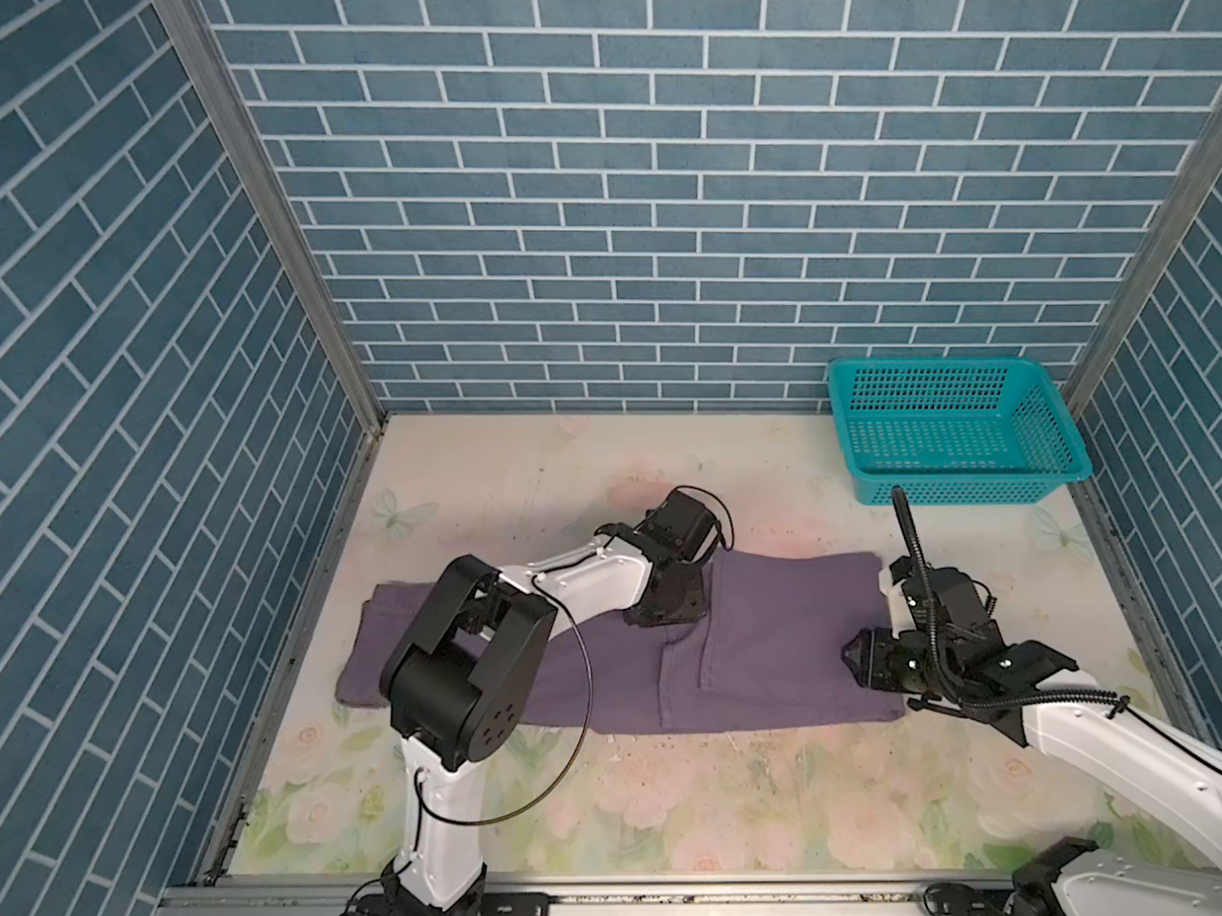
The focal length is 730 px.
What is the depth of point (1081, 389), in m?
1.203
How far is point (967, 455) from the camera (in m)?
1.190
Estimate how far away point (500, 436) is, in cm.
121.2
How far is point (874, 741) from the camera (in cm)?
88.8
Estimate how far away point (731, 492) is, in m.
1.130
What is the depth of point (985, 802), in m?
0.844
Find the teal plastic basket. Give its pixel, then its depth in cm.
(977, 429), 122.5 cm
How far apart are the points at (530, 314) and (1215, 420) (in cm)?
94.4
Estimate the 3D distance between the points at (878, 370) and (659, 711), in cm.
65.1
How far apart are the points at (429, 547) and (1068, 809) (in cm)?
90.9
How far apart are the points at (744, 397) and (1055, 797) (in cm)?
73.4
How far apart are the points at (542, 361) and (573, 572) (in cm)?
65.3
